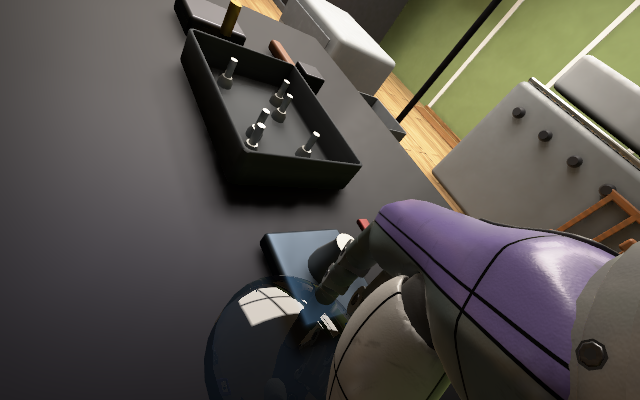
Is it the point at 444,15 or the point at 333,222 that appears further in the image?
the point at 444,15

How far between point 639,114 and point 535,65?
2.00 m

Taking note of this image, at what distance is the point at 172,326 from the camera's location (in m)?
0.28

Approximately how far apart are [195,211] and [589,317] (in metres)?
0.37

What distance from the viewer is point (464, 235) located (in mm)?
81

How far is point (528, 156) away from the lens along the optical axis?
8.285 feet

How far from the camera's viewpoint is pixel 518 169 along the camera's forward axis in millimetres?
2575

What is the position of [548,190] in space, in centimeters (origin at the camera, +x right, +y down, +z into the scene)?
(167.9, -7.0, 242.5)

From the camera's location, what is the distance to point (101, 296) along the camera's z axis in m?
0.27

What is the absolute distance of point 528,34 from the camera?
3.93 m

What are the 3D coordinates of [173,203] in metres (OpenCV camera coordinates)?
(-0.162, 0.004, 0.366)

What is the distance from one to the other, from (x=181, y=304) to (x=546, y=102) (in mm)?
2924

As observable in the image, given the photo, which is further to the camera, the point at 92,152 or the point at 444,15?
the point at 444,15

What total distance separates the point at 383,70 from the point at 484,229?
8.937ft

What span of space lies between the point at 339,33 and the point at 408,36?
3.49 metres

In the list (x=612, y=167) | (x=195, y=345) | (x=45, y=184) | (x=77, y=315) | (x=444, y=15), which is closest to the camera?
(x=77, y=315)

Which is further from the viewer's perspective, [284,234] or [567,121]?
[567,121]

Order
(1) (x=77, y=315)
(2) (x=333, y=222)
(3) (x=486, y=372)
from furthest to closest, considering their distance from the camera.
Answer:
(2) (x=333, y=222) > (1) (x=77, y=315) > (3) (x=486, y=372)

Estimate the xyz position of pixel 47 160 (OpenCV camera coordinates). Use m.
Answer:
(-0.265, -0.038, 0.321)

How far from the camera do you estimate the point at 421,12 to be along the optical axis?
5.00m

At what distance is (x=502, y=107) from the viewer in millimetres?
2669

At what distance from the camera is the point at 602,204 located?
7.056ft

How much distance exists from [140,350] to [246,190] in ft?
0.76
